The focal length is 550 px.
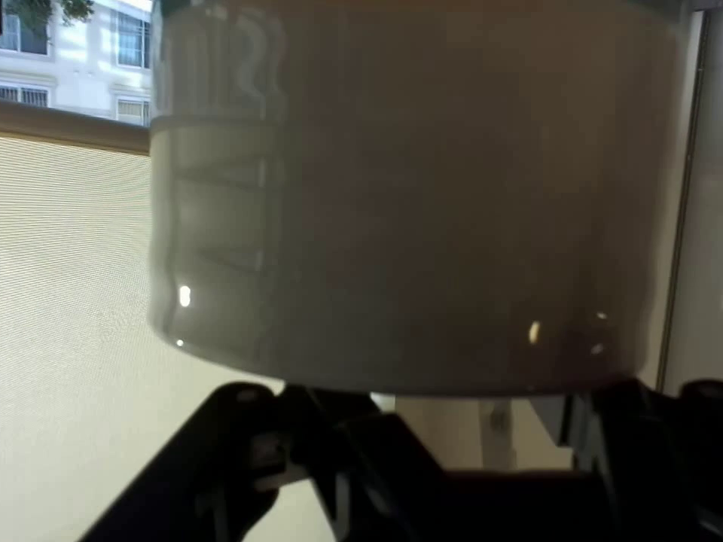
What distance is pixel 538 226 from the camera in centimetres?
9.9

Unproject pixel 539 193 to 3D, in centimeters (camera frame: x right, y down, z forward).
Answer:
(3.1, -1.4, 9.8)

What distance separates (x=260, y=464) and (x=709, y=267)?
133.2cm

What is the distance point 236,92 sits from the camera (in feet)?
0.31

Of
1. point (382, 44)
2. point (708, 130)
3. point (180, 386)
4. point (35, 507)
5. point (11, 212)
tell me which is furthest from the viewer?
point (708, 130)

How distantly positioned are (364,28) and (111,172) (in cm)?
67.3

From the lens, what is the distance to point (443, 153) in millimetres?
93

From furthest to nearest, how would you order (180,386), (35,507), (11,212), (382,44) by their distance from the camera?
(180,386)
(35,507)
(11,212)
(382,44)

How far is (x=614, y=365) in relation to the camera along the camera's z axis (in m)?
0.11

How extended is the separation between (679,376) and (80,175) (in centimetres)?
125.0

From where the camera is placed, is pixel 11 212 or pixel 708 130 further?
pixel 708 130

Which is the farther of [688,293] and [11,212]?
[688,293]

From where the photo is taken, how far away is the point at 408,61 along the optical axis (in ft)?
0.30

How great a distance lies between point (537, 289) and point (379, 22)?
5.3cm

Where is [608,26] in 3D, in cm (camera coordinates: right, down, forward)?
(4.3, -4.2, 9.7)

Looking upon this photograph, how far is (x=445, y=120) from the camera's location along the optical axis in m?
0.09

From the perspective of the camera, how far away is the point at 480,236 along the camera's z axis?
0.317 feet

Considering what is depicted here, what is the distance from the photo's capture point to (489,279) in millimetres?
98

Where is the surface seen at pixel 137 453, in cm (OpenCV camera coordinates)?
(-33.0, 26.9, 80.0)

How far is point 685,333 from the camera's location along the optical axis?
1.24 meters

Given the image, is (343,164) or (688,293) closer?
(343,164)
